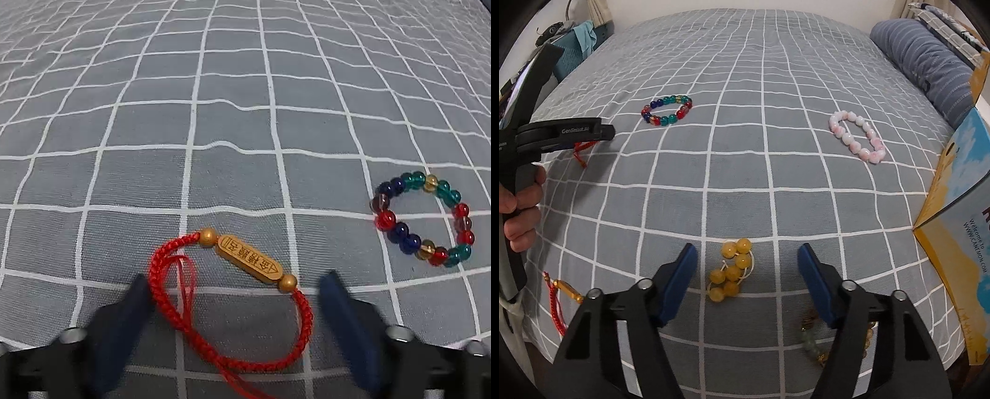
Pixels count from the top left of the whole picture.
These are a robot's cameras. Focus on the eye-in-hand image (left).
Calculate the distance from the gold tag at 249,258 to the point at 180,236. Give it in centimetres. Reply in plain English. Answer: As the crow flies, the gold tag at 249,258 to the point at 180,236 is 3.2 centimetres.
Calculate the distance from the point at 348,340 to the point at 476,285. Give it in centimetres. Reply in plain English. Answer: As the crow flies, the point at 348,340 to the point at 476,285 is 10.4 centimetres.
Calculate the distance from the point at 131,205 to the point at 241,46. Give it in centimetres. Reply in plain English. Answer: As the crow flies, the point at 131,205 to the point at 241,46 is 16.4 centimetres.
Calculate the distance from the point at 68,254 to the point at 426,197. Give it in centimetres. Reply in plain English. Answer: As the crow flies, the point at 68,254 to the point at 426,197 is 19.6 centimetres.
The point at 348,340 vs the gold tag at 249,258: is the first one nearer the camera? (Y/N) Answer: Y
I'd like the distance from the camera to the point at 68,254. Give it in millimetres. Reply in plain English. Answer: The distance from the camera to the point at 68,254 is 116 millimetres.
